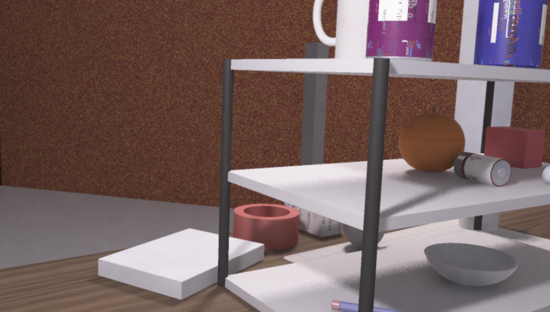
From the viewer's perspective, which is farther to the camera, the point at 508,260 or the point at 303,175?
the point at 508,260

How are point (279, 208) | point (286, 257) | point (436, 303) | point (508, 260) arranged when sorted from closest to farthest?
1. point (436, 303)
2. point (508, 260)
3. point (286, 257)
4. point (279, 208)

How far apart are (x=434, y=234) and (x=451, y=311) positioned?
0.372 m

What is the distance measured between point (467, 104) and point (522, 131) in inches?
60.18

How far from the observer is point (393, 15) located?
1.745ft

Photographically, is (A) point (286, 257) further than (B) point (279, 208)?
No

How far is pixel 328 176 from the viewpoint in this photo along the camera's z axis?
0.681 meters

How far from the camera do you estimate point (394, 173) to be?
2.375 feet

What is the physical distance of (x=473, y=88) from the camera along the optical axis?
7.335 ft

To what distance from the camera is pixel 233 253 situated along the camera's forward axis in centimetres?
77.2

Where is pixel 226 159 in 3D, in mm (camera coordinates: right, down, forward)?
(-59, 4, 684)

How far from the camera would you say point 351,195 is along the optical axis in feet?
1.877

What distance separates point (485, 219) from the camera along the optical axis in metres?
1.017

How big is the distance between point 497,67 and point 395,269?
32.9 centimetres

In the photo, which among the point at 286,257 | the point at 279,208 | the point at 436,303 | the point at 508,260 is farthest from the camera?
the point at 279,208

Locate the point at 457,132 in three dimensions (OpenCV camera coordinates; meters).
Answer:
(0.230, -0.029, 0.709)

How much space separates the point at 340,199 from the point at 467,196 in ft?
0.475

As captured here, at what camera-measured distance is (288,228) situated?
2.876 feet

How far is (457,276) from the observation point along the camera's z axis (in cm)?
69.3

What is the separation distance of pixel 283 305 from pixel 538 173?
40.0 centimetres

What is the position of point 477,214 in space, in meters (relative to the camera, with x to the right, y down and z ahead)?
(0.201, 0.058, 0.559)

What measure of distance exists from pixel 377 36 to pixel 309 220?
483 millimetres
